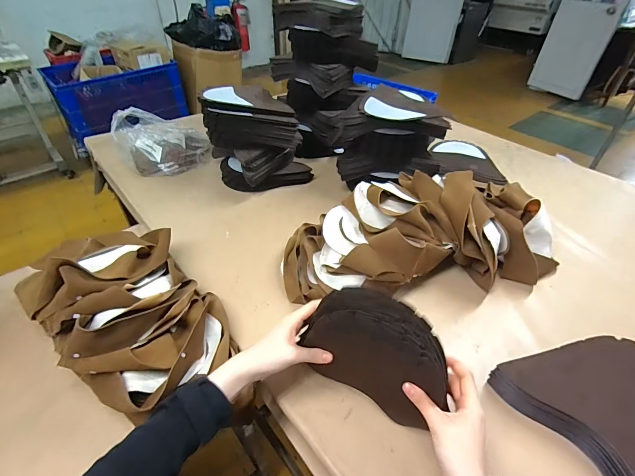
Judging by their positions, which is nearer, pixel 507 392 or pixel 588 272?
pixel 507 392

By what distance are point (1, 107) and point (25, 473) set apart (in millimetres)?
2155

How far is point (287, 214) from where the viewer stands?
839mm

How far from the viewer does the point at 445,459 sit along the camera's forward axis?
1.175 feet

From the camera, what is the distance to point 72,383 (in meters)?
0.543

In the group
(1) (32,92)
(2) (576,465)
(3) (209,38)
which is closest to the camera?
(2) (576,465)

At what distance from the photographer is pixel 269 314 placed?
612mm

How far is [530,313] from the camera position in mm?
633

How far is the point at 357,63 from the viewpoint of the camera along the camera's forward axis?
0.911 meters

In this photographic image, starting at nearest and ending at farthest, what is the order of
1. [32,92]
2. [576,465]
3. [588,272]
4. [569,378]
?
1. [576,465]
2. [569,378]
3. [588,272]
4. [32,92]

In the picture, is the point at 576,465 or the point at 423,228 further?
the point at 423,228

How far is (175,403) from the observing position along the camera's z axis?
0.385 m

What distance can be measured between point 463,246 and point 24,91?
7.212ft

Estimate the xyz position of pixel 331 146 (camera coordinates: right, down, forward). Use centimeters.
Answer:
(4.3, -27.5, 100.6)

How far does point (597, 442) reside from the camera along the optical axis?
1.399 ft

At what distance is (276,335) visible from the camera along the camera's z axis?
443 millimetres

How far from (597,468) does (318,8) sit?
1003mm

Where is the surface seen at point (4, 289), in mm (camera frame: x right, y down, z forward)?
(-602, 99, 646)

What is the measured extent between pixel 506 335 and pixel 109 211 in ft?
6.078

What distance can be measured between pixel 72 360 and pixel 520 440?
63.5 centimetres

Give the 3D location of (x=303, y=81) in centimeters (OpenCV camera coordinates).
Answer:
(-4.0, -44.2, 94.8)

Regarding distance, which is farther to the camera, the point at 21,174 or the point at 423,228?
the point at 21,174

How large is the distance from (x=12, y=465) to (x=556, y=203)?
1231 millimetres
